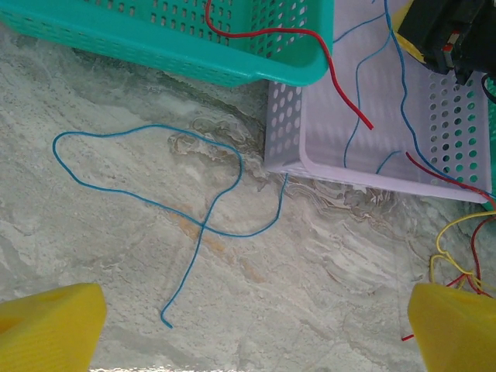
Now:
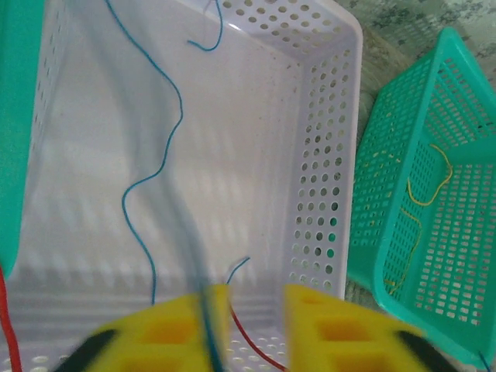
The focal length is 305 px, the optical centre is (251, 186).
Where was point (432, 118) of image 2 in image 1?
out of view
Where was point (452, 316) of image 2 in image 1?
out of view
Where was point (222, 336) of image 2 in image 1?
on the gripper
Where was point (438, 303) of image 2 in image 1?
out of view
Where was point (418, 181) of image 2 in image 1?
out of view
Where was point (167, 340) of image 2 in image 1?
on the gripper
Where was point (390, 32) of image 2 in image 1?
out of view
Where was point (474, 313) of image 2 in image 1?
out of view
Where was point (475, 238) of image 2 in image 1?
out of view
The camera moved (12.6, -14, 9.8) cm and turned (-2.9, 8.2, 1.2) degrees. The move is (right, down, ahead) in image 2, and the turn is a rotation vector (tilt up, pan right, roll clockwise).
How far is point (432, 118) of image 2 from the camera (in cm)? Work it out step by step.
Same point in image 1: out of view, so can't triangulate
Depth ≈ 47.7 cm
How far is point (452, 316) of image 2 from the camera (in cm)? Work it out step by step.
Same point in image 1: out of view, so can't triangulate
Depth ≈ 40.4 cm
